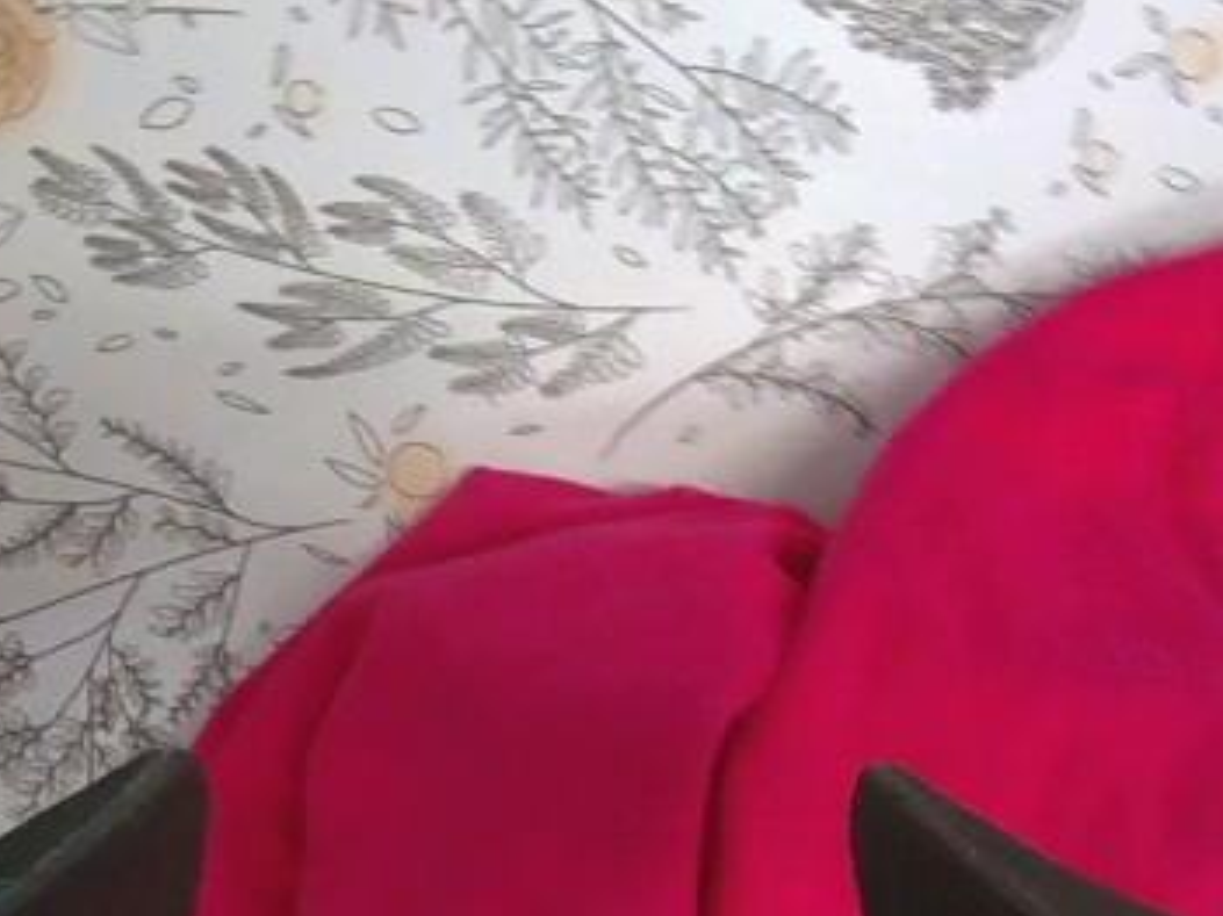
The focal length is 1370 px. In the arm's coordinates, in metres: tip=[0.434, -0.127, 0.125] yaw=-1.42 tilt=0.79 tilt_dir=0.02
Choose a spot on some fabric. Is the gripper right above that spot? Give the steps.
Fabric: at (1189, 593)
Where the gripper would land: (463, 693)
Offset right in the image ≈ 0.122 m
Offset up in the image ≈ 0.016 m
Image right, in the arm's axes = (cos(yaw), sin(yaw)) = (cos(-1.42), sin(-1.42)) = (0.150, -0.989)
Image up, in the arm's axes = (-sin(yaw), cos(yaw)) = (0.989, 0.150)
Move = offset right * image right + offset up * image up = 0.122 * (0.150, -0.989) + 0.016 * (0.989, 0.150) = (0.034, -0.118) m
New position = tip + move = (0.434, -0.127) + (0.034, -0.118) = (0.468, -0.245) m
Distance to move = sqrt(0.034^2 + (-0.118)^2) = 0.123 m
Lined up (within 0.02 m)? 0.123 >= 0.02, so no
